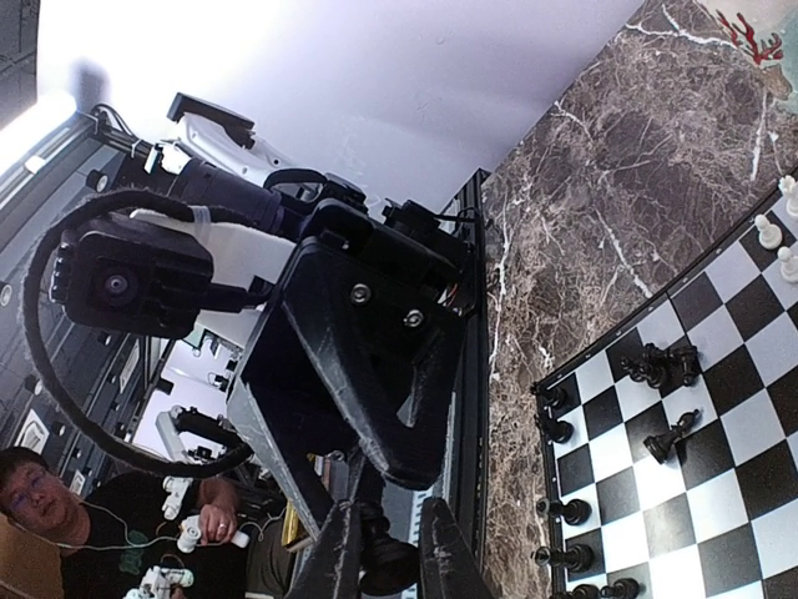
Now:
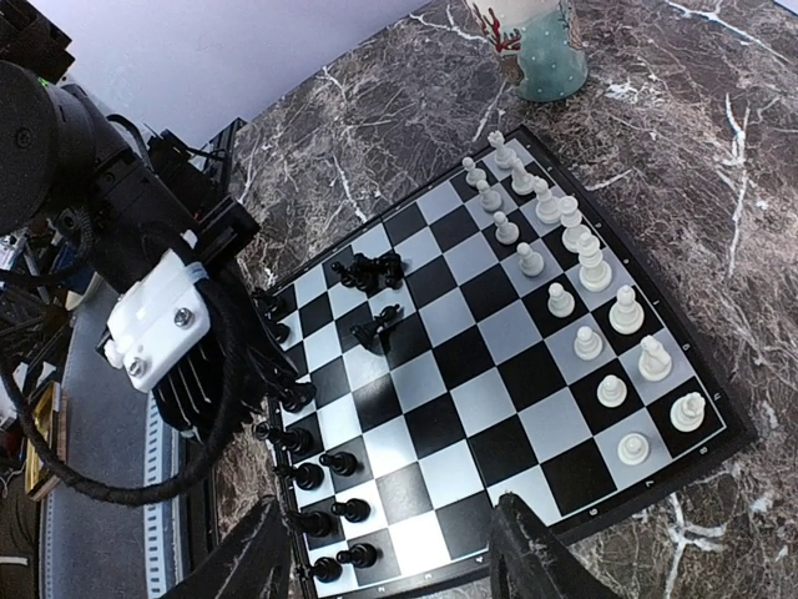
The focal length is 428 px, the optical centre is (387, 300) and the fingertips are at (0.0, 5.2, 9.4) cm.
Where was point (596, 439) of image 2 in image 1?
out of view
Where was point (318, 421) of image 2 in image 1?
[602, 539]
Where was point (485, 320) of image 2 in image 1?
[795, 433]
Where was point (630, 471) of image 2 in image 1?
out of view
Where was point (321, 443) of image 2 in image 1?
[602, 564]
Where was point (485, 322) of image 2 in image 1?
[794, 436]
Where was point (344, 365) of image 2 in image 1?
[635, 478]
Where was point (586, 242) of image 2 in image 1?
out of view
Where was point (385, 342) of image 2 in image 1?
[682, 451]
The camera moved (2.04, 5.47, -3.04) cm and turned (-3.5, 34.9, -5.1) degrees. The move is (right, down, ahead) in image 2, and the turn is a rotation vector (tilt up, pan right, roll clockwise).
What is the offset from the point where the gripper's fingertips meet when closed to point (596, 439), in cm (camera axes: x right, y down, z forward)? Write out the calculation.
In image 1: out of view, so can't triangulate
Depth by eye ≈ 19.4 cm
Right of the camera ≈ 10.7 cm
Down from the camera ≈ 7.1 cm
Offset = (right, down, depth) − fingertips = (10.7, 7.1, 19.4) − (0.0, 5.2, 9.4) = (10.7, 1.9, 10.0) cm
Would closing now pinch that exact spot? no
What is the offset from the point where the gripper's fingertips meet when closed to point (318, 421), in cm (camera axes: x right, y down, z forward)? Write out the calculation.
In image 1: (602, 539)
Lens distortion: too large to triangulate
Depth by eye ≈ 29.0 cm
Right of the camera ≈ -4.8 cm
Down from the camera ≈ 8.5 cm
Offset = (right, down, depth) − fingertips = (-4.8, 8.5, 29.0) − (0.0, 5.2, 9.4) = (-4.8, 3.3, 19.6) cm
Would closing now pinch that exact spot? no
